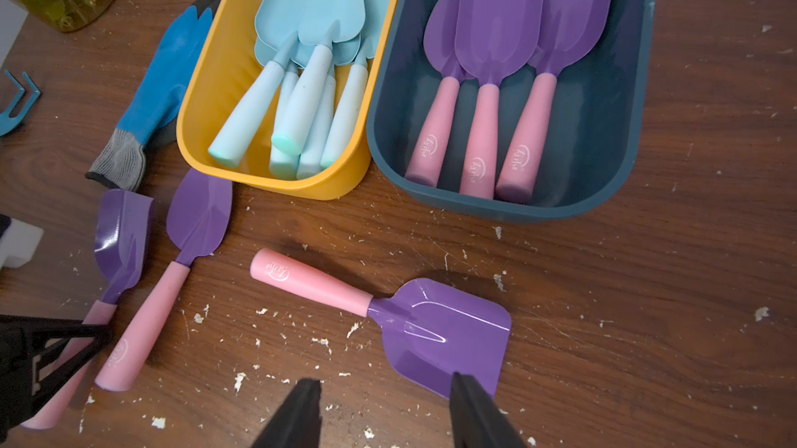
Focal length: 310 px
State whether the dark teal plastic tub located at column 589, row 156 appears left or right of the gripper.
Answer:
Right
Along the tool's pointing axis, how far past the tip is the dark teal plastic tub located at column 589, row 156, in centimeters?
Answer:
Approx. 16.7 centimeters
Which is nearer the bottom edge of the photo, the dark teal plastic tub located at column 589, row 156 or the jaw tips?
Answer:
The jaw tips
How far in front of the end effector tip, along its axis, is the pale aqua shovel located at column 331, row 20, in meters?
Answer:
Approx. 0.275 meters
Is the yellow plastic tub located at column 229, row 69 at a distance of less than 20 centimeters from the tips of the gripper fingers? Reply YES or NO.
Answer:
NO
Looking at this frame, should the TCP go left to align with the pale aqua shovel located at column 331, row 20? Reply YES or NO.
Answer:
YES
